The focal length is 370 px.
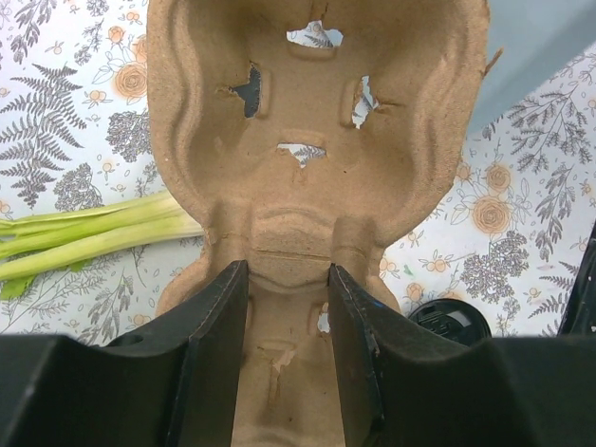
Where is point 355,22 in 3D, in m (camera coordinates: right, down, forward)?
(0.021, -0.073, 0.135)

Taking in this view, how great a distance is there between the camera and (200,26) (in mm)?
119

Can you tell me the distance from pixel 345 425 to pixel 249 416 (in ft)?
0.234

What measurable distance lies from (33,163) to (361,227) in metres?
0.398

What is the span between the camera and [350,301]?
0.102 metres

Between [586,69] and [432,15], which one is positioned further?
[586,69]

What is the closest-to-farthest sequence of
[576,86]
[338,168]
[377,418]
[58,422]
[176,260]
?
[58,422] < [377,418] < [338,168] < [176,260] < [576,86]

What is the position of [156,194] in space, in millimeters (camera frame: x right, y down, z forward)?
(-140, -29, 366)

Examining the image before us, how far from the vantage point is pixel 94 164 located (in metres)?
0.389

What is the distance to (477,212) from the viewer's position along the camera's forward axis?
0.397 metres

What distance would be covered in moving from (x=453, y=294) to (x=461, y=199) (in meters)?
0.101

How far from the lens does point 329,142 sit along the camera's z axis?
163 millimetres

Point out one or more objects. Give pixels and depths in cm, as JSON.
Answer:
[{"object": "carrier", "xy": [319, 139], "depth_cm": 16.3}]

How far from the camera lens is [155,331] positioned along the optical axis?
3.10 inches

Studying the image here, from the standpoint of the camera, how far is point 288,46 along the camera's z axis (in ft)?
0.492

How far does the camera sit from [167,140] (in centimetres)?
12.2

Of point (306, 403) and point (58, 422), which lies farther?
point (306, 403)
